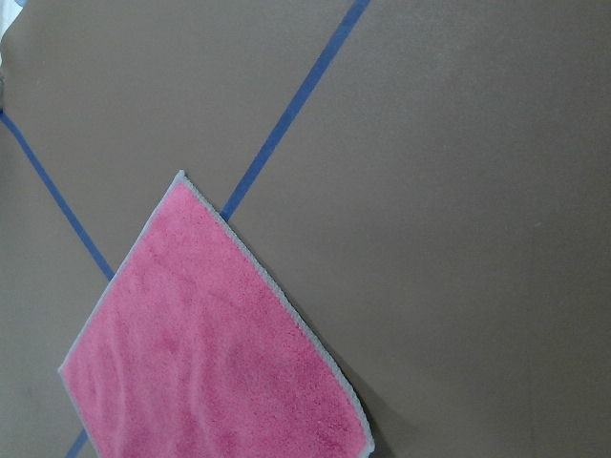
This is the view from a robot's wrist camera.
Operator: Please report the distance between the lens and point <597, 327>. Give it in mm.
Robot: approx. 202 millimeters
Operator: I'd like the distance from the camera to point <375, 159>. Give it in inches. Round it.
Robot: approx. 10 inches
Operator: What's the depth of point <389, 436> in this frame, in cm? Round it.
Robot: approx. 25 centimeters
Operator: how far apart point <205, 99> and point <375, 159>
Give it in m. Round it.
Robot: approx. 0.16 meters
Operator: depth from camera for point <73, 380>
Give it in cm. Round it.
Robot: approx. 41 centimeters
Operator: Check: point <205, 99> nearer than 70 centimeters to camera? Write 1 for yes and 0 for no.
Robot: 1
